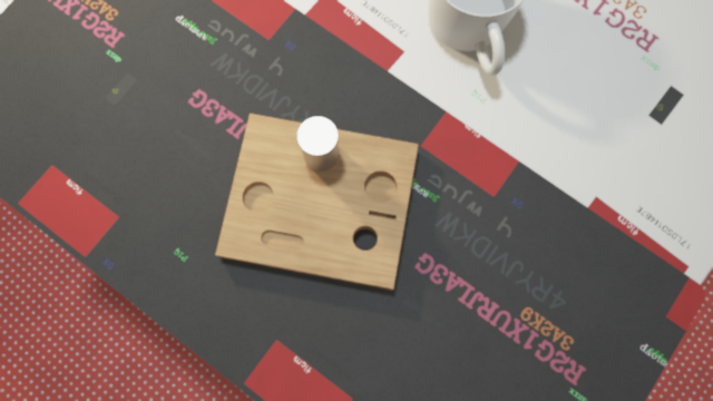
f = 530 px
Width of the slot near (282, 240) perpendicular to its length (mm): 14
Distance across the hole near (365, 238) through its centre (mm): 22
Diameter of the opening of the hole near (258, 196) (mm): 28
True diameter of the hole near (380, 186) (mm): 29
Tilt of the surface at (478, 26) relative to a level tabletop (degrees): 87
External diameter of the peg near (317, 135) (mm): 32
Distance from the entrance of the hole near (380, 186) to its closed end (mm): 11
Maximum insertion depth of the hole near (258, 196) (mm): 8
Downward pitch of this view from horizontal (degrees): 78
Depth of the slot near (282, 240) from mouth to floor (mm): 5
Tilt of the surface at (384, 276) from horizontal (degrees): 0
